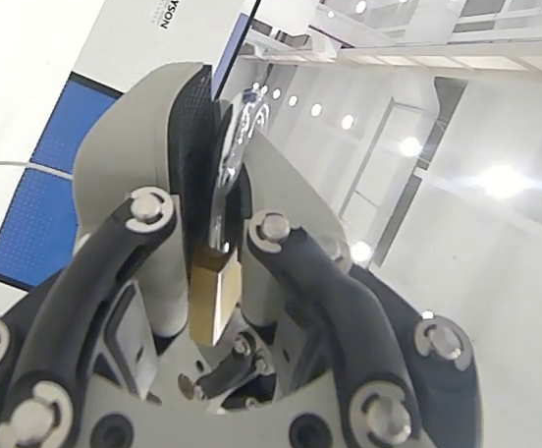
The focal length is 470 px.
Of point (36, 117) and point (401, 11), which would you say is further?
point (401, 11)

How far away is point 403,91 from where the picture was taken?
9.239 meters

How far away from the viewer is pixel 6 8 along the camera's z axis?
10.94 inches

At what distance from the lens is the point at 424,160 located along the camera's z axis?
9.289 m

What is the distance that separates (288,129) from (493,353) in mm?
5745

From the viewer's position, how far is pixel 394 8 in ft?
29.214

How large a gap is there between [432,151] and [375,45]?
234.2 cm

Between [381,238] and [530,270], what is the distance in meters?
2.911

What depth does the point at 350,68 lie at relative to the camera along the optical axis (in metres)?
9.729

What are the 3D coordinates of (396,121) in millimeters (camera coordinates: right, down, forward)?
(2495, -2015, 9388)

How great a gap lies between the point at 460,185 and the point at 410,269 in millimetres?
1828

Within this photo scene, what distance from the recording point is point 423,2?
8.098 m

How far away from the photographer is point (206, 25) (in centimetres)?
290.2

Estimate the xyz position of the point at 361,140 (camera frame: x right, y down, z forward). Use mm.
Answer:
(1884, -1699, 9809)

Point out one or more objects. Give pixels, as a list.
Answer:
- silver shackle (241, 139)

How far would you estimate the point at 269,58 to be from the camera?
33.079 ft
